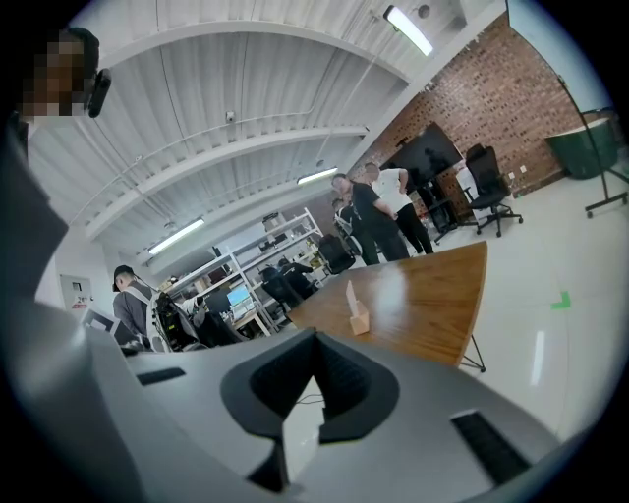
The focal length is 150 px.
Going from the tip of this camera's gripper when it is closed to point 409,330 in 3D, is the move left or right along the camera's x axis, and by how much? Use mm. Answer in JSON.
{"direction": "right", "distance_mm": 244}

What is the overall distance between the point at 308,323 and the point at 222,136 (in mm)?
2399

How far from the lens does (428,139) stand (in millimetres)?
1627

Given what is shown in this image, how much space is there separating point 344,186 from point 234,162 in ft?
6.350

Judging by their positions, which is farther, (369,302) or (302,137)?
(302,137)

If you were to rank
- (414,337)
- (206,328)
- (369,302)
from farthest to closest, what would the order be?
1. (206,328)
2. (369,302)
3. (414,337)

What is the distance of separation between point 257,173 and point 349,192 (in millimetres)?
2163

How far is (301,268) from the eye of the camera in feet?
7.366

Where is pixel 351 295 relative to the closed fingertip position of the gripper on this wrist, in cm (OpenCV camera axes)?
(11.9, 8.5, 32.8)

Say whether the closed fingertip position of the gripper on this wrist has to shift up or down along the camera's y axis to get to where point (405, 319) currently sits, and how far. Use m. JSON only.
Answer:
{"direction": "down", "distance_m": 0.140}

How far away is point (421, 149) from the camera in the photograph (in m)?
1.793

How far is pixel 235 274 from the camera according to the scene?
2.722m

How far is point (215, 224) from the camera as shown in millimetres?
3255

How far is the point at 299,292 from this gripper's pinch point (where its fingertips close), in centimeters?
209.9

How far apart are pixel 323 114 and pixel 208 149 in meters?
1.989

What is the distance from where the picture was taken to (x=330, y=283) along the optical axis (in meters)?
1.140

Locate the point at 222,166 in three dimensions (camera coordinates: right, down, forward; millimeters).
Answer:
(-1513, -1376, 2024)

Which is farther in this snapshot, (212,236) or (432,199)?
(212,236)

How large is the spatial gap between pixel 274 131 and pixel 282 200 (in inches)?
82.25

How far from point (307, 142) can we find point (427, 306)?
335.0 centimetres

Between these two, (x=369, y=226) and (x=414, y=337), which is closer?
(x=414, y=337)

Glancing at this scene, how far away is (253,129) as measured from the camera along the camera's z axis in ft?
5.593

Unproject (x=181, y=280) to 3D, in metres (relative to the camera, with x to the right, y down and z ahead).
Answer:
(-2.665, 0.611, 2.349)

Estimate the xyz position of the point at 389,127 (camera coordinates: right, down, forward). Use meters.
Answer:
(1.638, -2.683, 2.481)

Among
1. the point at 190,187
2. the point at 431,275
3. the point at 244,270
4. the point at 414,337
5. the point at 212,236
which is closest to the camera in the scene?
the point at 414,337

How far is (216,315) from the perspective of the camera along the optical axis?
144.0 centimetres

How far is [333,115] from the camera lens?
2.208 metres
